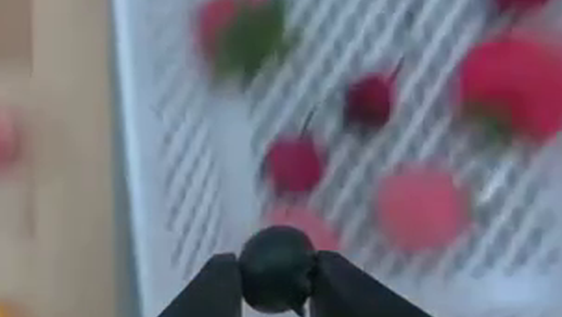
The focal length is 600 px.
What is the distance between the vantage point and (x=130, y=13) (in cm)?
16.2

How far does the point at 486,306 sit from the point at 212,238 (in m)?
0.101

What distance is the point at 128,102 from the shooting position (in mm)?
157

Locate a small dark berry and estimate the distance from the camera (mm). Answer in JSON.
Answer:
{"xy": [275, 267], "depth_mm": 98}

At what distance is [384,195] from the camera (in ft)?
0.701

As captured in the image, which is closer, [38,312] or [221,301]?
[221,301]

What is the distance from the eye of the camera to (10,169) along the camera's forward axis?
25.0cm

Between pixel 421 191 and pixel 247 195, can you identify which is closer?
pixel 421 191

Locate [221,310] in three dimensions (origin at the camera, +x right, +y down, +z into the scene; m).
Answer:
(-0.008, 0.020, 0.080)

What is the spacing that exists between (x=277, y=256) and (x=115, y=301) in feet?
0.530

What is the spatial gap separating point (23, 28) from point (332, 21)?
135 millimetres

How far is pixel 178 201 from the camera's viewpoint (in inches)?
6.98

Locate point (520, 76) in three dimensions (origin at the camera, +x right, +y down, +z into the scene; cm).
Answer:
(7.6, -2.6, 20.2)

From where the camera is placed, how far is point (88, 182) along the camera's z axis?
0.808 feet

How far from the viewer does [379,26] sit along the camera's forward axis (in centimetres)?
23.9

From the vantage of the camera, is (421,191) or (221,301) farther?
(421,191)

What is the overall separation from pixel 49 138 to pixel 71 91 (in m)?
0.022

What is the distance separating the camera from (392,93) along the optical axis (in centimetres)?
22.1
